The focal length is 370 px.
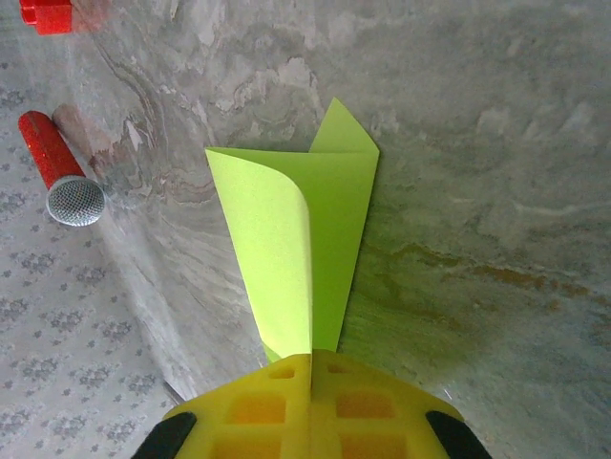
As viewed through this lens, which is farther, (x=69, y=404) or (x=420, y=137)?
(x=69, y=404)

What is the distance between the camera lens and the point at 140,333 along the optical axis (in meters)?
0.664

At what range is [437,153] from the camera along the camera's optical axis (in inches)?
2.76

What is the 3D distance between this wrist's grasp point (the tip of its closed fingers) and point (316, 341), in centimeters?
2.5

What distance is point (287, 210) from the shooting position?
0.111 m

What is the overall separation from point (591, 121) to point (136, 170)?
25.6 centimetres

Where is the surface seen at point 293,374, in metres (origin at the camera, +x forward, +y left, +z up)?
(0.080, 0.003, -0.031)

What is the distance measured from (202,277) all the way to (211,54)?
0.459 feet

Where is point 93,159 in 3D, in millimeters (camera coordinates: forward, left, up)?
(365, 211, 70)

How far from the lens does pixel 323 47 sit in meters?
0.082

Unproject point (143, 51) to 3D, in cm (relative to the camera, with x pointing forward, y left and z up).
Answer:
(16.2, 7.1, 7.8)

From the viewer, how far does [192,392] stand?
454 millimetres

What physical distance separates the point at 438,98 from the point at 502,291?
38 mm

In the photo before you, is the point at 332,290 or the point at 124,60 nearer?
the point at 332,290

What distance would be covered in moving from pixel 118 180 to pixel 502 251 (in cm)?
30.8

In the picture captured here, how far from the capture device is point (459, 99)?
0.063 meters

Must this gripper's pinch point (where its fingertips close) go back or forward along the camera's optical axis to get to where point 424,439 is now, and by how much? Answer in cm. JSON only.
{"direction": "back", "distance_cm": 3.7}

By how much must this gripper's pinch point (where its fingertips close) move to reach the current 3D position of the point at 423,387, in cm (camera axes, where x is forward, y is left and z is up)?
(0.7, -3.0, -0.7)

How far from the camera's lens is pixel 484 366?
0.266 feet

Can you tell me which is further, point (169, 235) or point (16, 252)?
point (16, 252)

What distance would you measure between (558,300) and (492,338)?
0.058ft

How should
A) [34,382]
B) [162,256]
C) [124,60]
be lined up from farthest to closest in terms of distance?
[34,382] > [162,256] > [124,60]

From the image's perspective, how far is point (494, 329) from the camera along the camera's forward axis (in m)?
0.075

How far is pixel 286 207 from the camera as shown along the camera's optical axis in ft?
0.360

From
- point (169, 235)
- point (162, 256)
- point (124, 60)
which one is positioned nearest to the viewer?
point (124, 60)

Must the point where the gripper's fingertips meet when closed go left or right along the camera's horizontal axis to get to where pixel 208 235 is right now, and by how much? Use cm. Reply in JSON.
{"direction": "left", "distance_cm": 5.0}

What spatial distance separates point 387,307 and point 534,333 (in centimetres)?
3.7
